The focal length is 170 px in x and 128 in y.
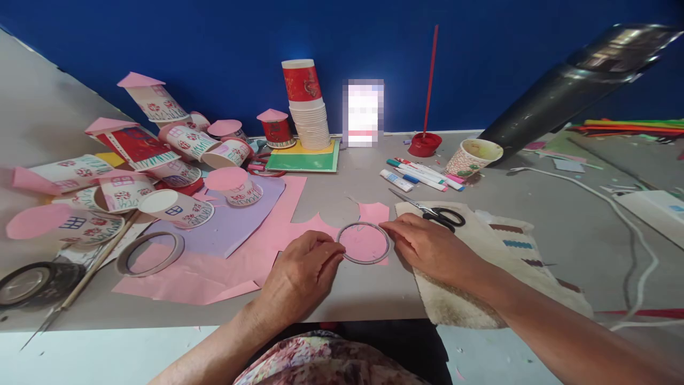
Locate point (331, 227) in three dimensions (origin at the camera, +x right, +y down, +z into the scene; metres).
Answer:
(-0.007, 0.076, 0.291)

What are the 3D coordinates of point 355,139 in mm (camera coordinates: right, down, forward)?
(51, -191, 448)

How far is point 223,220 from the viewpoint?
0.307 meters

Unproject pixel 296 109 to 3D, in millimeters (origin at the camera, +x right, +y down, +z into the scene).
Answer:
(-77, -221, 333)

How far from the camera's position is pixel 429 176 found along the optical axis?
0.344 metres

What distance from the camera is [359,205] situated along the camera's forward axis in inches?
12.55

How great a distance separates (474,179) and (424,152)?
0.422 feet

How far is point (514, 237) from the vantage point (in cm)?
26.7

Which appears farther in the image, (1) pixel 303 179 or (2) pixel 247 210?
(1) pixel 303 179

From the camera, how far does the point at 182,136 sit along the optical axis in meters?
0.305

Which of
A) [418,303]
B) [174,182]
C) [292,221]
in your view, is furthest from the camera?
[174,182]

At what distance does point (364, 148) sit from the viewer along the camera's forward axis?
0.424m

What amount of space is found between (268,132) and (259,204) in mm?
219

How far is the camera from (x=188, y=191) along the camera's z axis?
34.3 centimetres

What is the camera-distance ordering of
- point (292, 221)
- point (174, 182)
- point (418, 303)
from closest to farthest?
point (418, 303) → point (292, 221) → point (174, 182)

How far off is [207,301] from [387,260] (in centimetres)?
25.8

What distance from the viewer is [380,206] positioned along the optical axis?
1.037 ft

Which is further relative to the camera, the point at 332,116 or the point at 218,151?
the point at 332,116

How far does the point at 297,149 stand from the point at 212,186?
232 mm

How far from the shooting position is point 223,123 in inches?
14.70

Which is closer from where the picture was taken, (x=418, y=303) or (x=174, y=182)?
(x=418, y=303)

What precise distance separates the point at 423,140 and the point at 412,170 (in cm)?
11.0

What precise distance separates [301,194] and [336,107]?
0.856 ft
